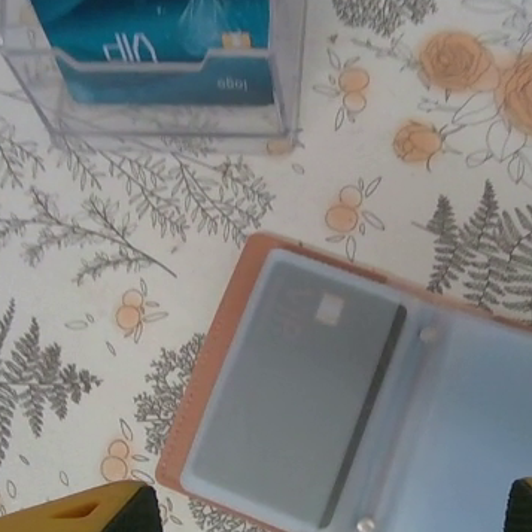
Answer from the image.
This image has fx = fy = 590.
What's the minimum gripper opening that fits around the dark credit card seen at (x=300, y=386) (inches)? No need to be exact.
2 in, roughly.
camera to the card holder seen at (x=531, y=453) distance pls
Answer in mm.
Around 209 mm.
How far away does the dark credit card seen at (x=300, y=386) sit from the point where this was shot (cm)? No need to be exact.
Its depth is about 22 cm.
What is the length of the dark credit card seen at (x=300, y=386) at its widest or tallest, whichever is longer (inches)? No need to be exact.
Somewhere around 4 in.
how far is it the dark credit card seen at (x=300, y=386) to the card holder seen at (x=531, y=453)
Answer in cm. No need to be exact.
About 9 cm apart.
